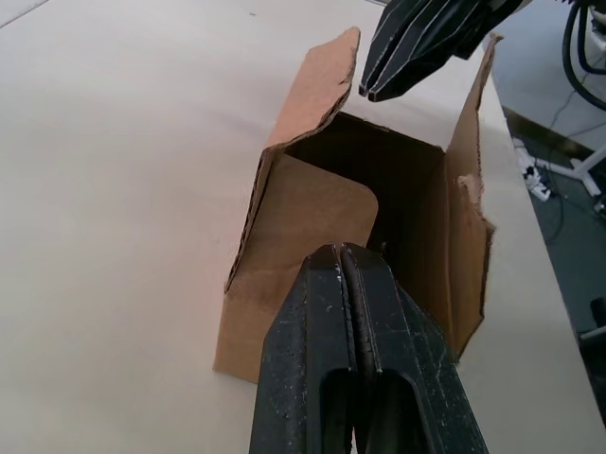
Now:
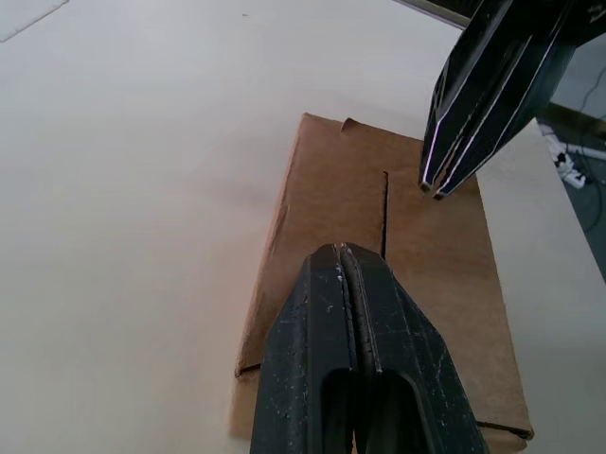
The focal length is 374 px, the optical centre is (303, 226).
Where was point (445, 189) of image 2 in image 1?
moved
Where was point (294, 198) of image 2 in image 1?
moved
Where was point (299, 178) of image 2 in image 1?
moved
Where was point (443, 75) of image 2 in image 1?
moved
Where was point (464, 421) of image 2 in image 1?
on the gripper
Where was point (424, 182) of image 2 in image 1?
moved
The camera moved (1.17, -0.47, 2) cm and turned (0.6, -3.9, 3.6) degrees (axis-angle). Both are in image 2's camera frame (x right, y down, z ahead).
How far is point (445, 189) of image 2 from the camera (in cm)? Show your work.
Match in image 1: it moved, so can't triangulate
Depth ≈ 10.4 cm
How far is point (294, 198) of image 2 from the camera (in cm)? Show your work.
Match in image 1: it moved, so can't triangulate
Depth ≈ 11.4 cm
